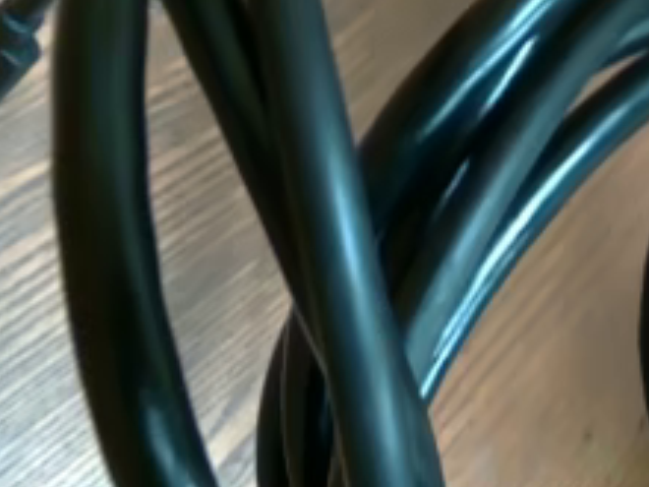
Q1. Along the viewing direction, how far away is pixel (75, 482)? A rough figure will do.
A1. 28 cm

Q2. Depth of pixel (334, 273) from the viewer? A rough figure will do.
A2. 7 cm

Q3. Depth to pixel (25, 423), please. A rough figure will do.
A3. 27 cm

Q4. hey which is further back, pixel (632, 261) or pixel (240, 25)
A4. pixel (632, 261)

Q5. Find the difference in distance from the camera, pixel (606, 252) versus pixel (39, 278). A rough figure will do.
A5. 14 cm

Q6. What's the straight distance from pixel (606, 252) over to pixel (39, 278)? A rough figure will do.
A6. 24 cm

